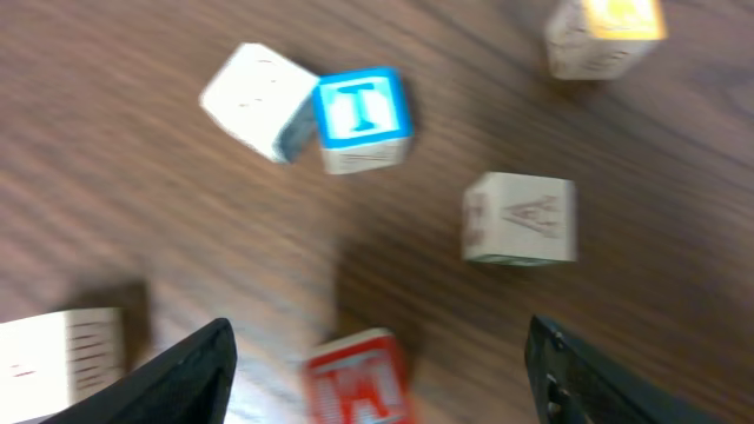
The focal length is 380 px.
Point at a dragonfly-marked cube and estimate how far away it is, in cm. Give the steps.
Position in the image: (359, 98)
Edges: (354, 70), (372, 168)
Apparent span = sqrt((372 - 354)^2 + (168 - 70)^2) = 100 px
Real span: about 3.9 cm
Distance from the camera = focal length * real span / apparent span = 380 * 3.9 / 100 = 14.8 cm
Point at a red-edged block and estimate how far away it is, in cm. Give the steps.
Position in the image: (355, 370)
Edges: (308, 393), (404, 374)
Apparent span = sqrt((404 - 308)^2 + (393 - 374)^2) = 98 px
Real span: about 3.1 cm
Distance from the camera = focal length * real span / apparent span = 380 * 3.1 / 98 = 12.0 cm
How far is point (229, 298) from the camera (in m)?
0.153
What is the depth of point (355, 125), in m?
0.139
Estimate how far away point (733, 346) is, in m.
0.158
